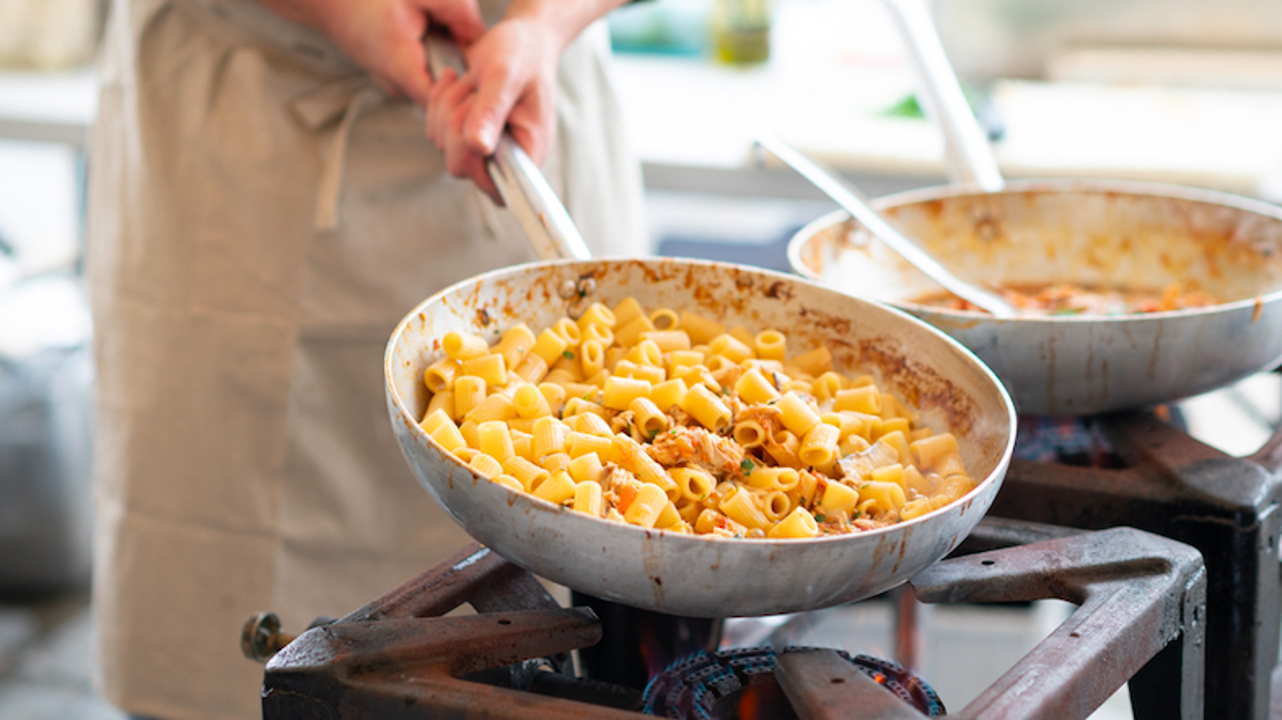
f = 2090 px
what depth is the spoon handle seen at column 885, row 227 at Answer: 124.4 centimeters.
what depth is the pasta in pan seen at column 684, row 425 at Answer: 104.0 centimeters.
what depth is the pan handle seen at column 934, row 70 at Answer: 138.2 centimeters.
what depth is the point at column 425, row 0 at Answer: 132.3 centimeters.
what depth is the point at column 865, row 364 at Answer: 111.0 centimeters.
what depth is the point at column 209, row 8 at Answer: 145.6 centimeters.
